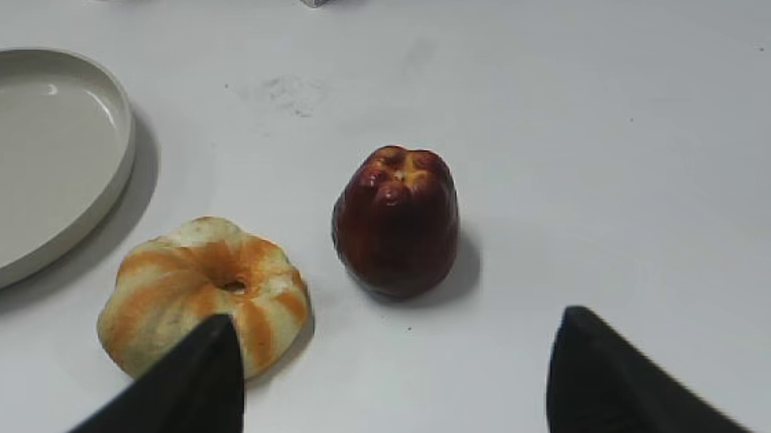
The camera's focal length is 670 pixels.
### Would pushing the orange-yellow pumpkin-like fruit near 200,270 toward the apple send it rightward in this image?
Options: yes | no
yes

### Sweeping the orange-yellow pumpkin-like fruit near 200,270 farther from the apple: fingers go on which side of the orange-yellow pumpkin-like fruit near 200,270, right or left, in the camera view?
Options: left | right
right

